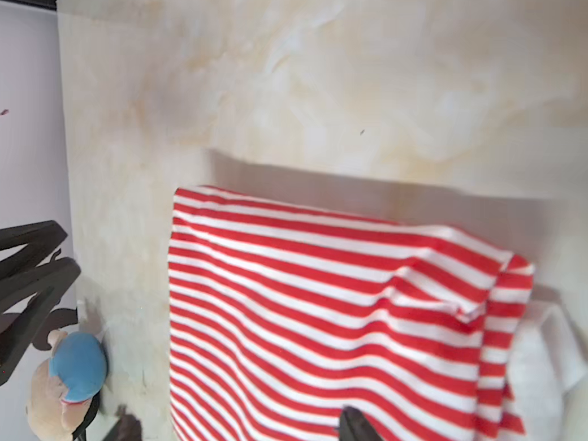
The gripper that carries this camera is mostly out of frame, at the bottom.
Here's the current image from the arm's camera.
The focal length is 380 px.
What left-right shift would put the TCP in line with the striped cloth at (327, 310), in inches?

right by 1.5 inches

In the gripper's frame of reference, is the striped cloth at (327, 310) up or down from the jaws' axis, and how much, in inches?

down by 0.9 inches

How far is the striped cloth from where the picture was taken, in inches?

about 6.7 inches

